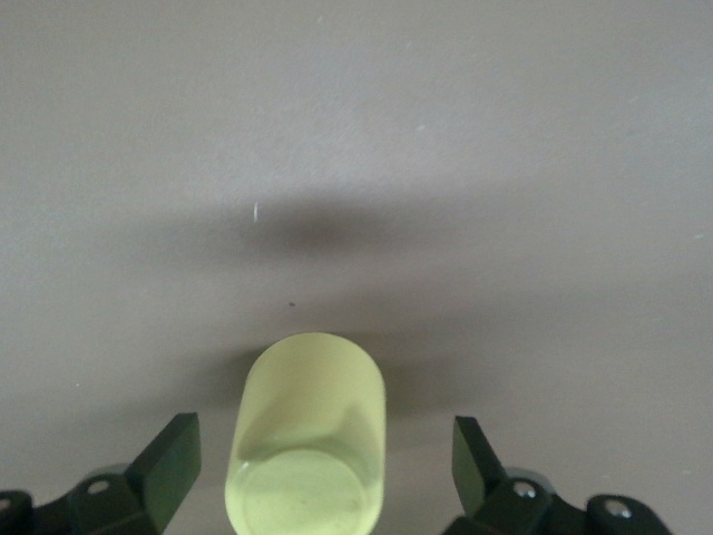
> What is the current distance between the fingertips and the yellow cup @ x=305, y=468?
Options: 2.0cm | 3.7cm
2.0cm
